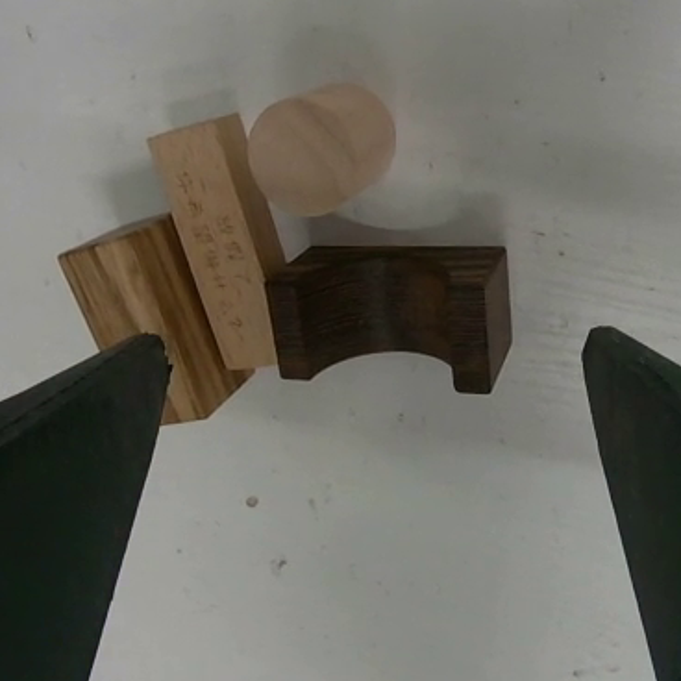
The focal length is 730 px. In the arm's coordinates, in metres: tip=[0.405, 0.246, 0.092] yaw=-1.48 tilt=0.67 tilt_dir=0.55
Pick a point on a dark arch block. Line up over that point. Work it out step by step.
Dark arch block: at (387, 311)
Going straight down, the gripper lands at: (439, 278)
Gap right in the picture ≈ -0.016 m
Gap up in the picture ≈ -0.013 m
Picture right, in the arm's axes = (cos(yaw), sin(yaw)) = (cos(-1.48), sin(-1.48)) = (0.091, -0.996)
Picture up, in the arm's axes = (-sin(yaw), cos(yaw)) = (0.996, 0.091)
Move = gap right × picture right + gap up × picture up = -0.016 × (0.091, -0.996) + (-0.013) × (0.996, 0.091) = (-0.014, 0.015) m
Goal = tip + move = (0.405, 0.246) + (-0.014, 0.015) = (0.391, 0.261) m
Length of the move = √((-0.014)² + 0.015²) = 0.021 m
Lined up to begin with (within 0.02 m)? 0.021 ≥ 0.02, so no
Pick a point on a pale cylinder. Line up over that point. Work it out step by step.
Pale cylinder: at (324, 147)
Going straight down, the gripper lands at: (439, 278)
Gap right in the picture ≈ -0.023 m
Gap up in the picture ≈ 0.035 m
Picture right, in the arm's axes = (cos(yaw), sin(yaw)) = (cos(-1.48), sin(-1.48)) = (0.091, -0.996)
Picture up, in the arm's axes = (-sin(yaw), cos(yaw)) = (0.996, 0.091)
Move = gap right × picture right + gap up × picture up = -0.023 × (0.091, -0.996) + 0.035 × (0.996, 0.091) = (0.033, 0.026) m
Goal = tip + move = (0.405, 0.246) + (0.033, 0.026) = (0.438, 0.272) m
Length of the move = √(0.033² + 0.026²) = 0.042 m
Lined up to begin with (within 0.02 m)? 0.042 ≥ 0.02, so no
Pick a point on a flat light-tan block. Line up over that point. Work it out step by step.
Flat light-tan block: at (221, 237)
Going straight down, the gripper lands at: (439, 278)
Gap right in the picture ≈ -0.065 m
Gap up in the picture ≈ 0.006 m
Picture right, in the arm's axes = (cos(yaw), sin(yaw)) = (cos(-1.48), sin(-1.48)) = (0.091, -0.996)
Picture up, in the arm's axes = (-sin(yaw), cos(yaw)) = (0.996, 0.091)
Move = gap right × picture right + gap up × picture up = -0.065 × (0.091, -0.996) + 0.006 × (0.996, 0.091) = (0.000, 0.065) m
Goal = tip + move = (0.405, 0.246) + (0.000, 0.065) = (0.405, 0.311) m
Length of the move = √(0.000² + 0.065²) = 0.065 m
Lined up to begin with (within 0.02 m)? 0.065 ≥ 0.02, so no
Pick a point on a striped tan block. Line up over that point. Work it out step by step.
Striped tan block: at (139, 304)
Going straight down, the gripper lands at: (439, 278)
Gap right in the picture ≈ -0.084 m
Gap up in the picture ≈ -0.011 m
Picture right, in the arm's axes = (cos(yaw), sin(yaw)) = (cos(-1.48), sin(-1.48)) = (0.091, -0.996)
Picture up, in the arm's axes = (-sin(yaw), cos(yaw)) = (0.996, 0.091)
Move = gap right × picture right + gap up × picture up = -0.084 × (0.091, -0.996) + (-0.011) × (0.996, 0.091) = (-0.019, 0.083) m
Goal = tip + move = (0.405, 0.246) + (-0.019, 0.083) = (0.386, 0.329) m
Length of the move = √((-0.019)² + 0.083²) = 0.085 m
Lined up to begin with (within 0.02 m)? 0.085 ≥ 0.02, so no
